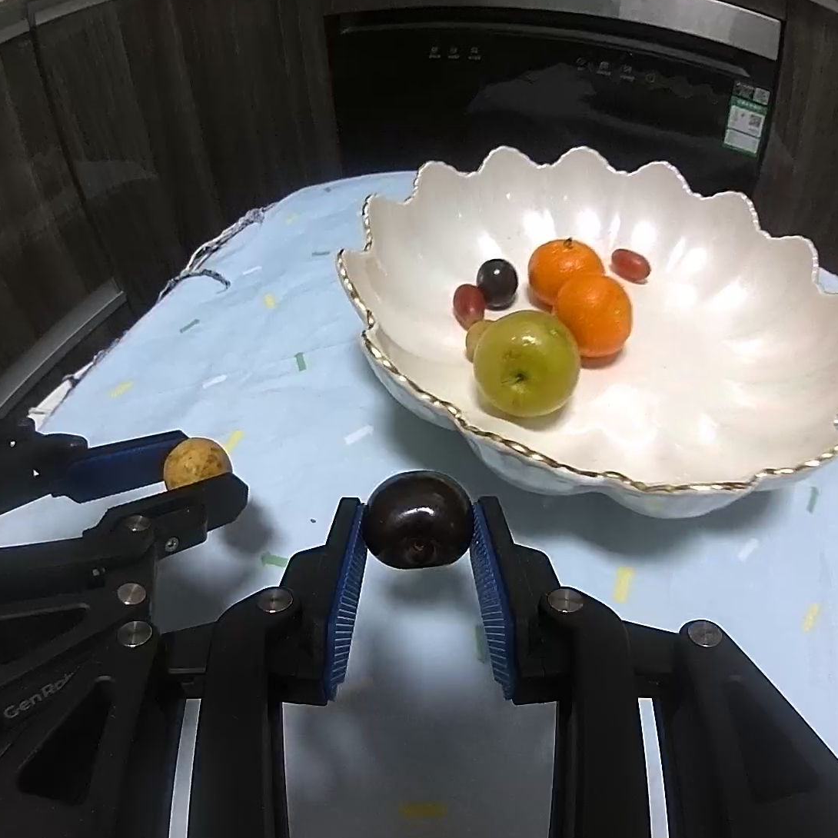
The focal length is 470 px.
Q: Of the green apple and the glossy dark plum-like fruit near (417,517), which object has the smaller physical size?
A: the glossy dark plum-like fruit
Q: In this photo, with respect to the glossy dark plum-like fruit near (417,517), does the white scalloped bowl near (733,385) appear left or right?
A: right
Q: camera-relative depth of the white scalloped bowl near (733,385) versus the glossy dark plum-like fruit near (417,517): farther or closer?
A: farther
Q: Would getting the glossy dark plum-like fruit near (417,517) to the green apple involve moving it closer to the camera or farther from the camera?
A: farther
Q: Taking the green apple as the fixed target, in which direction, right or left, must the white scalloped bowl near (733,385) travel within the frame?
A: left
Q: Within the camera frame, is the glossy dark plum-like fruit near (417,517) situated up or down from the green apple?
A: down
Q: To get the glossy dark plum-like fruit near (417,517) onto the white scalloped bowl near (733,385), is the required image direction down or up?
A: up
